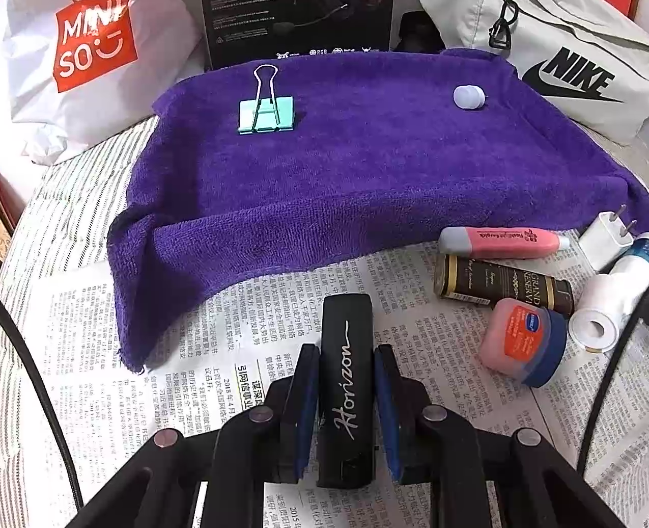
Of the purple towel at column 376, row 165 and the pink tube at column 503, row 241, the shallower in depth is the pink tube.
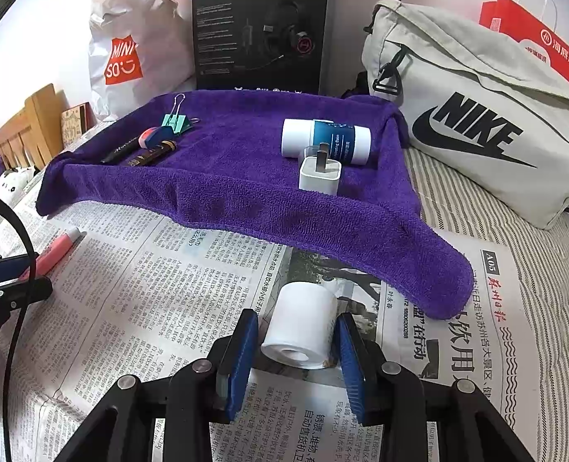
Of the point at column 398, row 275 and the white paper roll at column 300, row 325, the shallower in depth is the white paper roll at column 300, row 325.
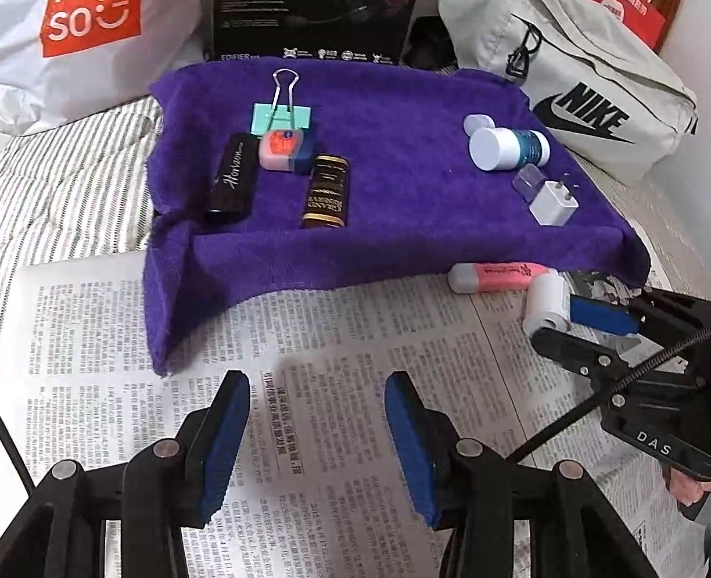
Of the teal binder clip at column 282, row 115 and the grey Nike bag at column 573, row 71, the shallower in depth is the teal binder clip.
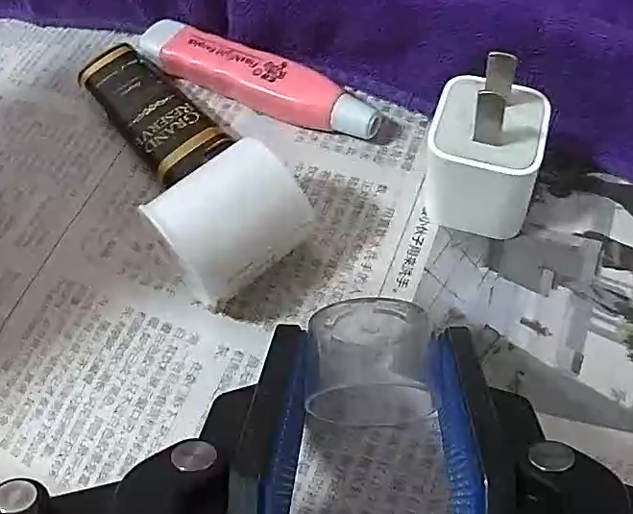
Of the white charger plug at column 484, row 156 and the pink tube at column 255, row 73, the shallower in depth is the white charger plug.
